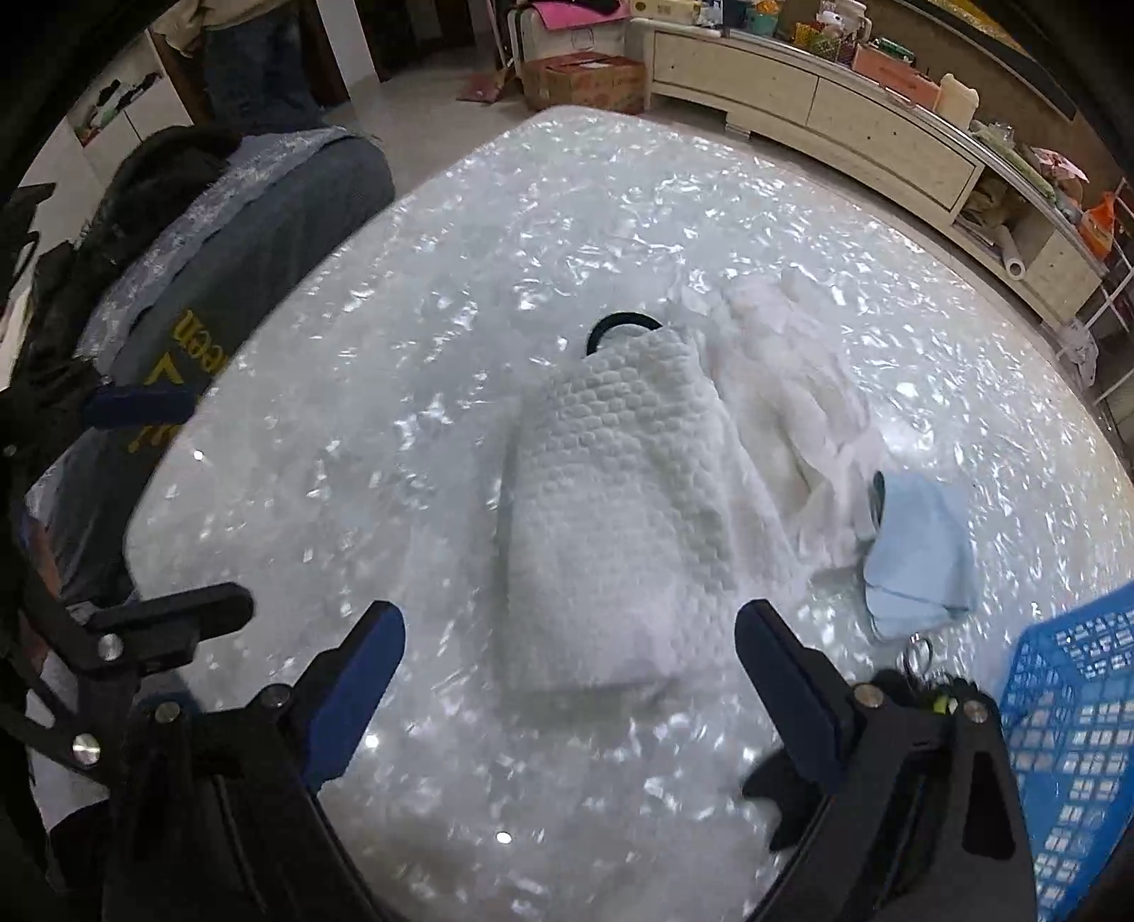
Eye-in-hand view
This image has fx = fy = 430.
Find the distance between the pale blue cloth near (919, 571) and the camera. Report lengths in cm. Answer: about 14.7 centimetres
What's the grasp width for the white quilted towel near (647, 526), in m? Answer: about 0.091 metres
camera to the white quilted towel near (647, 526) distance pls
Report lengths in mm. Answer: about 137 millimetres
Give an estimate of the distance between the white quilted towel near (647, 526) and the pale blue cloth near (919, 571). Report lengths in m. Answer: about 0.137 metres
